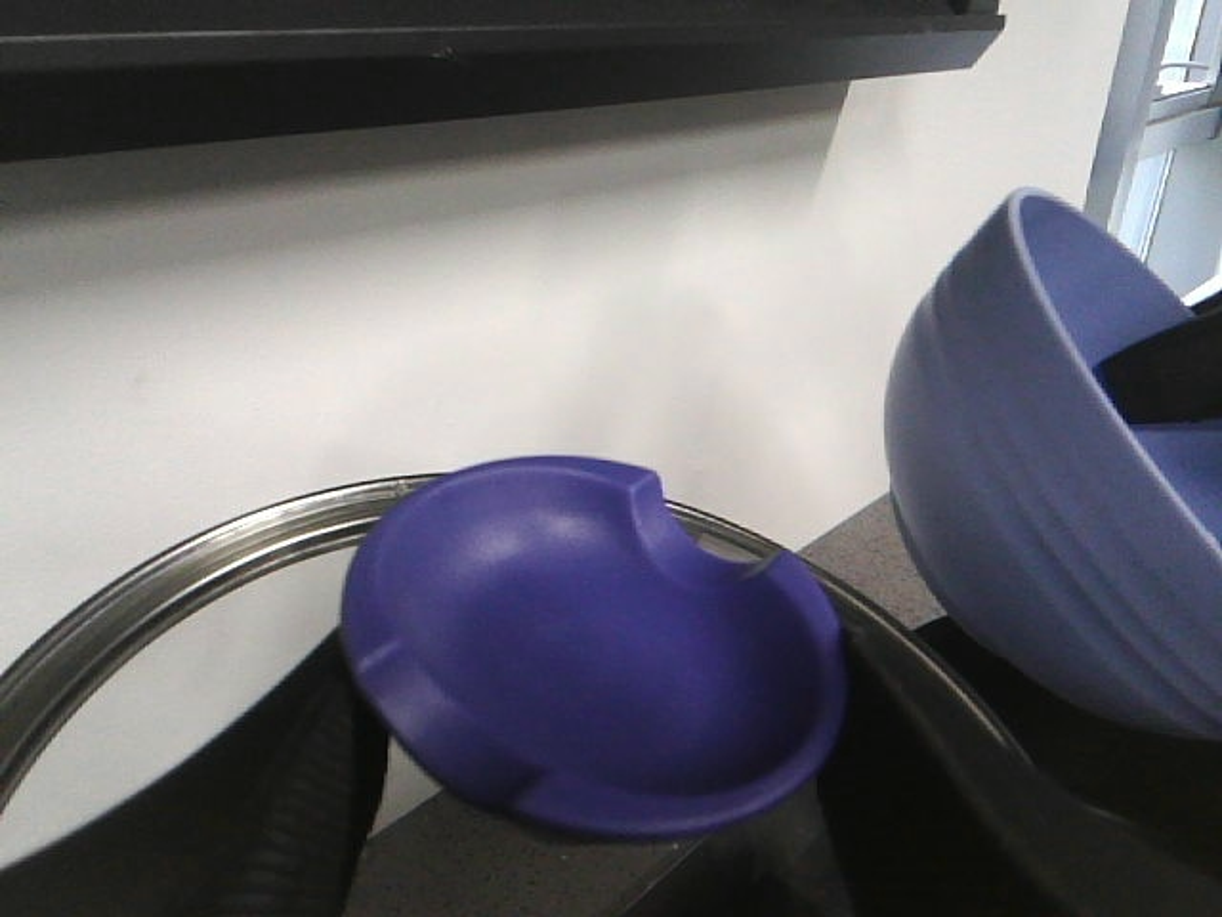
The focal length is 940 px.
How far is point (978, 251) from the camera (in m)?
0.205
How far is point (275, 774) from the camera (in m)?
0.080
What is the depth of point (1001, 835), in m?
0.072
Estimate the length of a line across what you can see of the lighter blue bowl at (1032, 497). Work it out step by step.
True span: about 12.0 cm
Edges: (1053, 197), (1053, 690)
Span in pixels = 690 - 197 = 493 px
